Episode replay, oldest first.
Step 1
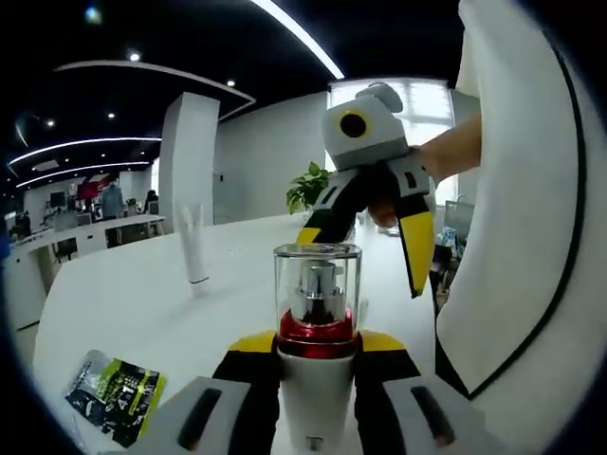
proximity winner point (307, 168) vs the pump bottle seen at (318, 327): The pump bottle seen at (318, 327)
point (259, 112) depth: 285 centimeters
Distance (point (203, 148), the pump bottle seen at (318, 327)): 306 centimeters
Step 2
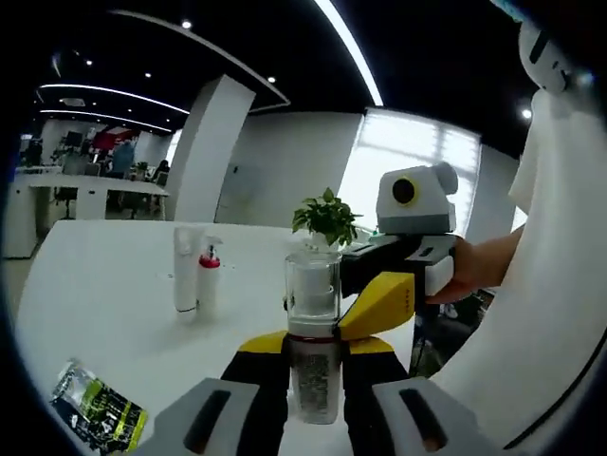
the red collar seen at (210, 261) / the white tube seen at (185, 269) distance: 5 centimeters
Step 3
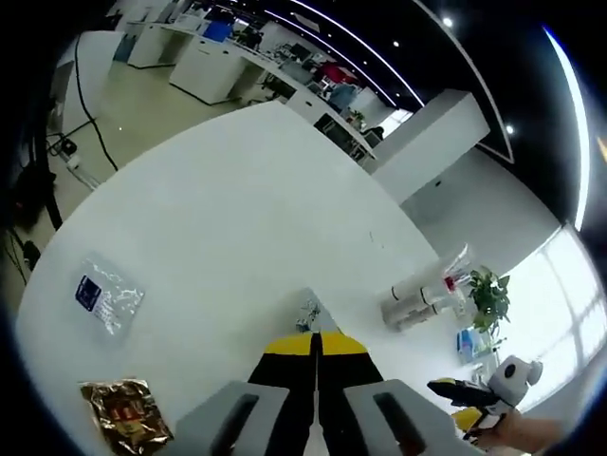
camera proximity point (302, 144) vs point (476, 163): Point (302, 144)
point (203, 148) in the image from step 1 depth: 235 centimeters
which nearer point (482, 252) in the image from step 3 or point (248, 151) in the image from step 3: Point (248, 151) in the image from step 3
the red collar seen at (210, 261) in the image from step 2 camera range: 32 centimeters
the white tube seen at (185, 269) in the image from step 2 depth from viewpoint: 28 centimeters
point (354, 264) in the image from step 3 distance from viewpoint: 33 centimeters
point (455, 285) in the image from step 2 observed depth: 18 centimeters
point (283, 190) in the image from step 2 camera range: 291 centimeters
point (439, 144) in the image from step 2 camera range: 197 centimeters
